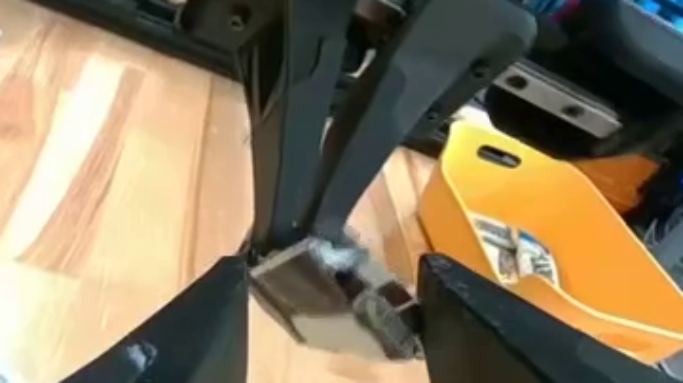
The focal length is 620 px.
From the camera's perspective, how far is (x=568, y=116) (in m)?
0.19

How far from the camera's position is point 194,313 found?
0.08 metres

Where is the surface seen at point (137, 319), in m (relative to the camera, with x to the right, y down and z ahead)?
(-0.101, 0.063, 0.298)

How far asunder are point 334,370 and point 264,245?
8.85 inches

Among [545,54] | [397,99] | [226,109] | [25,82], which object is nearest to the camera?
[397,99]

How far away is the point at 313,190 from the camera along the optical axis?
13.7 centimetres

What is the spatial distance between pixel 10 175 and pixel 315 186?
0.857 ft

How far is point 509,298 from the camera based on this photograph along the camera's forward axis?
0.09 meters

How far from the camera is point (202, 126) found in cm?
46.6

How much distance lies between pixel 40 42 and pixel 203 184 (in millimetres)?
176

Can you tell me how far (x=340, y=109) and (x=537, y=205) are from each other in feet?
1.42

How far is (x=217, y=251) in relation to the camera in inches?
14.43

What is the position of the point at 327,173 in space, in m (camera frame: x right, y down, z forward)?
(-0.004, -0.004, 0.139)

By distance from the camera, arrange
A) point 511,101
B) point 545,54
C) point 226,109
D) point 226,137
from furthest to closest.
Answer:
point 226,109, point 226,137, point 511,101, point 545,54

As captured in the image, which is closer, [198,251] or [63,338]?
[63,338]

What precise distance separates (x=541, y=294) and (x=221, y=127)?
10.28 inches

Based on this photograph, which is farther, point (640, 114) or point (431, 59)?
point (640, 114)

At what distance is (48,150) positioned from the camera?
0.36 metres

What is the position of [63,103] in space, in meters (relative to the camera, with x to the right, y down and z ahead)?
(-0.189, -0.060, 0.404)

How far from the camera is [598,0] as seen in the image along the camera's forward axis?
0.17 metres

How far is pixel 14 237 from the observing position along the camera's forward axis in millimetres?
297

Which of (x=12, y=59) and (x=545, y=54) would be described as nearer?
(x=545, y=54)

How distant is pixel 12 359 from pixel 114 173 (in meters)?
0.15
